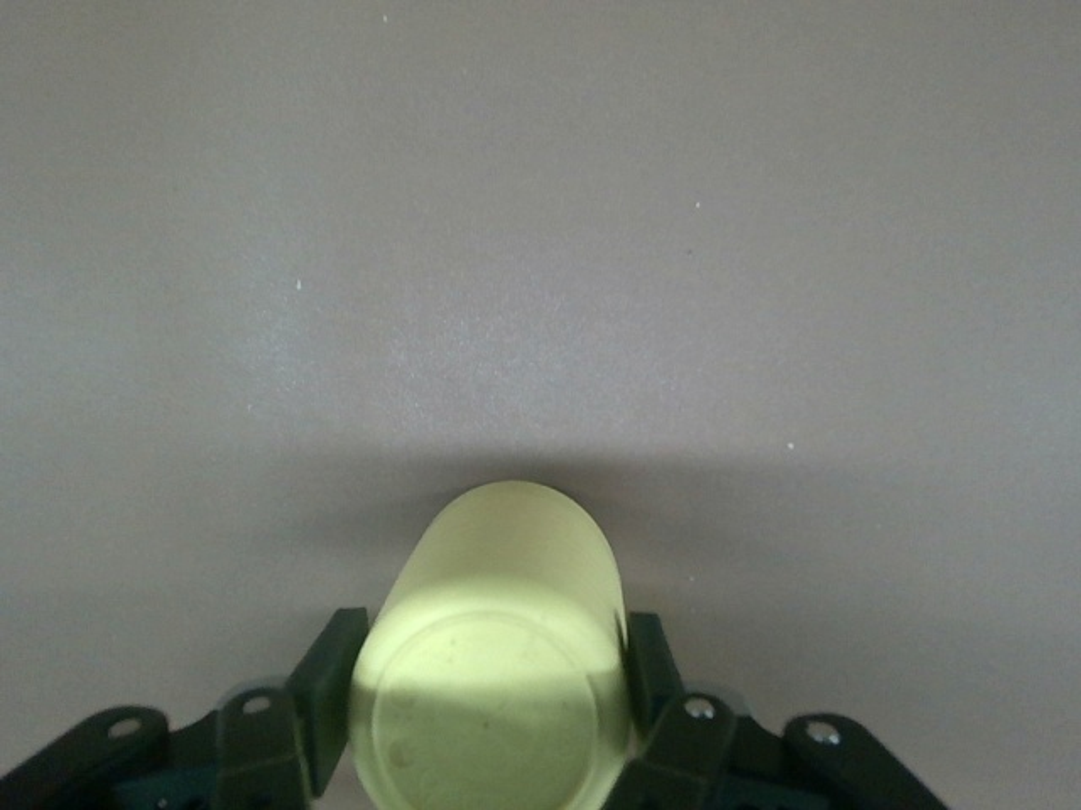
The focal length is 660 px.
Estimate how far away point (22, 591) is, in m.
0.207
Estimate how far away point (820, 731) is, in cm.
10.4
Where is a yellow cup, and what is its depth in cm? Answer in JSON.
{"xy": [490, 699], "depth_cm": 12.6}
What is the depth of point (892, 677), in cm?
20.3
